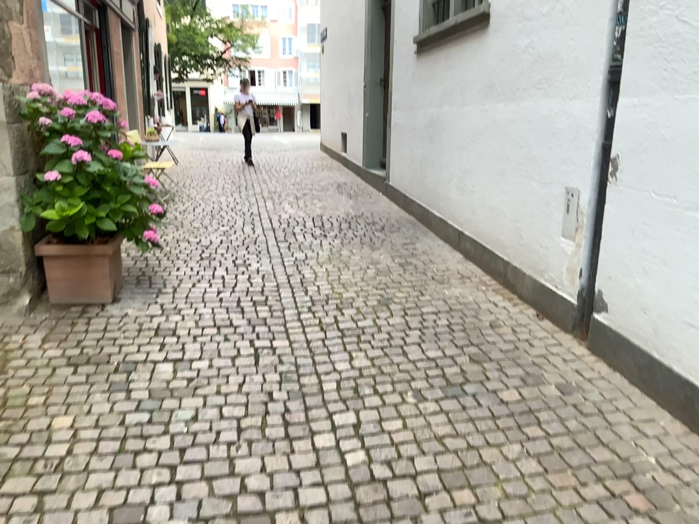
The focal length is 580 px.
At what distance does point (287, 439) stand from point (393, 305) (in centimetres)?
157

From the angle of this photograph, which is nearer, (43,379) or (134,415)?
(134,415)

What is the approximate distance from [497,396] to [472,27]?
3106 millimetres

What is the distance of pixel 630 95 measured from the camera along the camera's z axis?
2738 mm

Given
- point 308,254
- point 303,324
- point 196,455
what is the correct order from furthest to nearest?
1. point 308,254
2. point 303,324
3. point 196,455

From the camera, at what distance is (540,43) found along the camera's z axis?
11.5 ft

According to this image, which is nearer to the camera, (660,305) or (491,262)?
(660,305)

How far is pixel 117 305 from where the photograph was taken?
3.70m

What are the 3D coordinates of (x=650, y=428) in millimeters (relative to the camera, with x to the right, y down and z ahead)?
(1260, 684, 2383)

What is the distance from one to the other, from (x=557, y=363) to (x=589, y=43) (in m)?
1.66

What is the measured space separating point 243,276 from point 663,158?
115 inches

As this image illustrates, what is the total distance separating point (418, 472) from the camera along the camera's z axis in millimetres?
2176

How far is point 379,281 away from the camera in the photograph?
14.0 feet

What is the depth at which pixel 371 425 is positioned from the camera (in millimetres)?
2482

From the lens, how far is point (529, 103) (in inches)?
145

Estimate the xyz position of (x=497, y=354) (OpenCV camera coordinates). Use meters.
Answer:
(0.81, 0.49, 3.08)

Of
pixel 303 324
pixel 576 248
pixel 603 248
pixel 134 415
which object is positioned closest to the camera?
pixel 134 415

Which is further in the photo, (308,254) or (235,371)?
(308,254)

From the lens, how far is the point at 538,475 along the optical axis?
2139 millimetres

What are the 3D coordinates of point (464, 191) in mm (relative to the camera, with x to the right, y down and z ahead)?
(1007, -596, 4840)

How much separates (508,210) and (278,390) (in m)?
2.18

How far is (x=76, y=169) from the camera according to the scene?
3.38 meters

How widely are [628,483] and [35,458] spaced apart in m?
2.20
